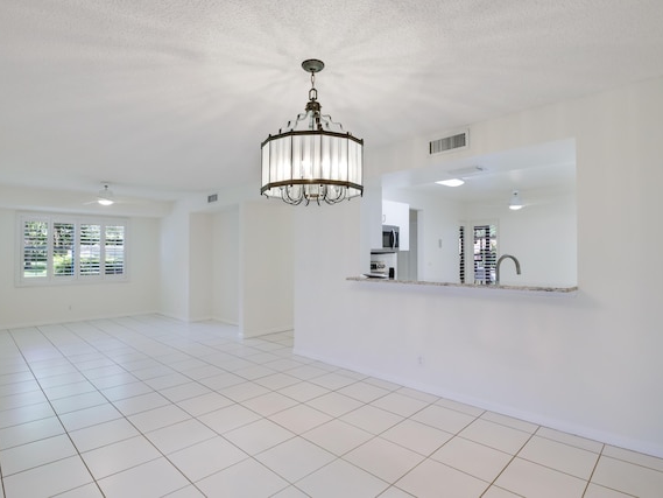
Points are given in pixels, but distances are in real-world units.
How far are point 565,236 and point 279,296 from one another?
518cm

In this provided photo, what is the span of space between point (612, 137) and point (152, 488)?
3.77 metres

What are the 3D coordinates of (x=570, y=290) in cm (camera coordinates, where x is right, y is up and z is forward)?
(175, -31, 285)

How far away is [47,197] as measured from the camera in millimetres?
6637

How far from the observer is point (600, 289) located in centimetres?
279

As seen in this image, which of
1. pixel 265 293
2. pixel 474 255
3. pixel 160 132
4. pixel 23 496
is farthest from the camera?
pixel 474 255

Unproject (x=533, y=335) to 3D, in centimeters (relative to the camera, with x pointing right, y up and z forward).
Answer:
(161, -69, 310)

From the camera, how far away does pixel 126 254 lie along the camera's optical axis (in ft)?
27.1

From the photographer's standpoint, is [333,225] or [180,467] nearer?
[180,467]

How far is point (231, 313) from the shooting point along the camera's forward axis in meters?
7.46

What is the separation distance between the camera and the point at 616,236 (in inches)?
108

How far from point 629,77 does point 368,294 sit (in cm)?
282

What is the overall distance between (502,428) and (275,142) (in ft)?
8.89

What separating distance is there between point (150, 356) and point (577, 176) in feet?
16.9

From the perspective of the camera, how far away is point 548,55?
2.25m

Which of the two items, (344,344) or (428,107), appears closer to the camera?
(428,107)

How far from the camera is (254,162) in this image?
4.76 m

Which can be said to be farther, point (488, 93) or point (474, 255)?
point (474, 255)

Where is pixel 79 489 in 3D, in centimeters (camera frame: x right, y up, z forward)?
(-144, -138, 216)

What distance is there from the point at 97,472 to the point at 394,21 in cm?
309

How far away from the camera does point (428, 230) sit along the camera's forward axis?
724cm

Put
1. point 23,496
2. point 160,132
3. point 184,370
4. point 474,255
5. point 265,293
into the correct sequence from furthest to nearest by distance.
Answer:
1. point 474,255
2. point 265,293
3. point 184,370
4. point 160,132
5. point 23,496

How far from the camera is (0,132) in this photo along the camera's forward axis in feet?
11.4
